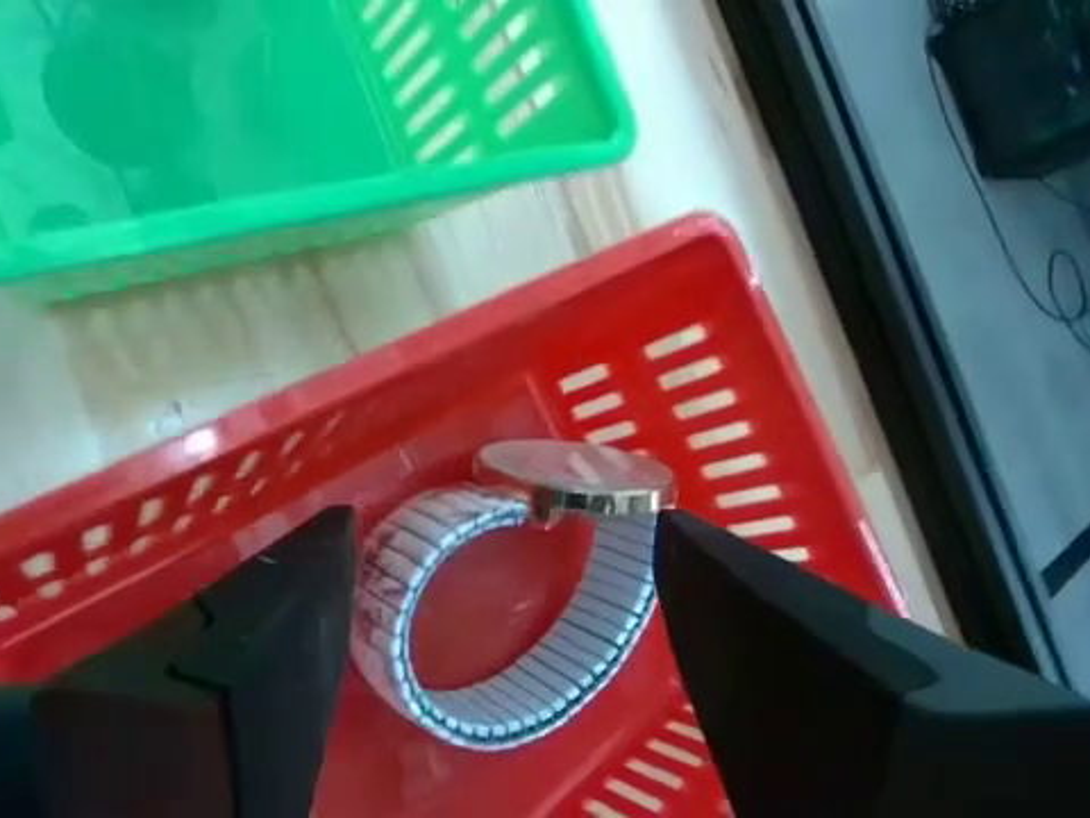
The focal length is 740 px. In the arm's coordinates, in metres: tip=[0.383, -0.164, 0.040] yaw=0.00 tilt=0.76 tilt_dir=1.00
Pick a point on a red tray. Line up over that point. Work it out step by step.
Red tray: pixel (625, 355)
Where the gripper would land: (441, 547)
Offset right in the picture ~ 0.044 m
Offset up in the picture ~ 0.042 m
Picture right, in the arm's axes = (cos(yaw), sin(yaw)) = (cos(0.00), sin(0.00)) = (1.000, 0.000)
Picture up, in the arm's axes = (-sin(yaw), cos(yaw)) = (0.000, 1.000)
Move = offset right * picture right + offset up * picture up = 0.044 * (1.000, 0.000) + 0.042 * (0.000, 1.000) = (0.044, 0.042) m
Goal = tip + move = (0.383, -0.164) + (0.044, 0.042) = (0.427, -0.122) m
Length of the move = sqrt(0.044**2 + 0.042**2) = 0.061 m
Already lined up (within 0.02 m)? 0.061 >= 0.02, so no
